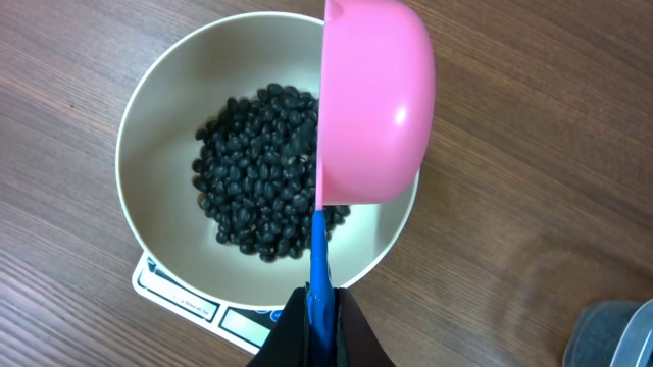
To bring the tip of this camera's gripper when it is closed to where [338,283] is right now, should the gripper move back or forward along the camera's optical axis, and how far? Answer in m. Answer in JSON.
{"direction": "forward", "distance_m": 0.095}

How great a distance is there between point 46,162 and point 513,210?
405mm

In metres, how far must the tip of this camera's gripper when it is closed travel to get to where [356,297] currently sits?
0.19

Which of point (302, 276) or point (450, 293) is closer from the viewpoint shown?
point (302, 276)

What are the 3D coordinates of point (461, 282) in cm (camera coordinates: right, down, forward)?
(11.7, 8.4, 27.7)

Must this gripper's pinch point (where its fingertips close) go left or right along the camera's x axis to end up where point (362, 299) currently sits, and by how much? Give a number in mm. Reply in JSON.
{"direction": "right", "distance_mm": 33}

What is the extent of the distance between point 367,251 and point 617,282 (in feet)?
0.79

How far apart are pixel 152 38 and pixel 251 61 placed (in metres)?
0.14

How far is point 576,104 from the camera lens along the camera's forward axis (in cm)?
29.5

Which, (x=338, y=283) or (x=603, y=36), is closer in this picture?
(x=338, y=283)

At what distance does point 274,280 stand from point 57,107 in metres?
0.25

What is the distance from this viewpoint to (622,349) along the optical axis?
21.1cm

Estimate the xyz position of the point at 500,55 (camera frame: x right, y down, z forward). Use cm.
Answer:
(16.1, -11.6, 29.9)

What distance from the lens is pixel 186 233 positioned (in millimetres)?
207

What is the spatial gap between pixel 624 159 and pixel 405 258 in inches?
8.50

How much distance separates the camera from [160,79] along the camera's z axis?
18.8cm

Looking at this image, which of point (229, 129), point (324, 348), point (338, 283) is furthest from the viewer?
point (229, 129)

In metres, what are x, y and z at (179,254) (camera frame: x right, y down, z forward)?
(-0.083, 0.041, 0.189)

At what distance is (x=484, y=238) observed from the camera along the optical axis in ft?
0.92

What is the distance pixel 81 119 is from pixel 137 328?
185mm

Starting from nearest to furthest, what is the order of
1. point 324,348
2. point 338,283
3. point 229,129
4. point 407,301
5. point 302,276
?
1. point 324,348
2. point 338,283
3. point 302,276
4. point 229,129
5. point 407,301

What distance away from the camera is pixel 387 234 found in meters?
0.19

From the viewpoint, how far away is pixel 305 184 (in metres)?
0.23

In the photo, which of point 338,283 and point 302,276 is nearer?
point 338,283

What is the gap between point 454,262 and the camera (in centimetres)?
27.9

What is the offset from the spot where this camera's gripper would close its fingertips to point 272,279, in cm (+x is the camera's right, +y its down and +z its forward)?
(-3.2, 2.6, 11.4)

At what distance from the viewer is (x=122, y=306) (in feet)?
0.89
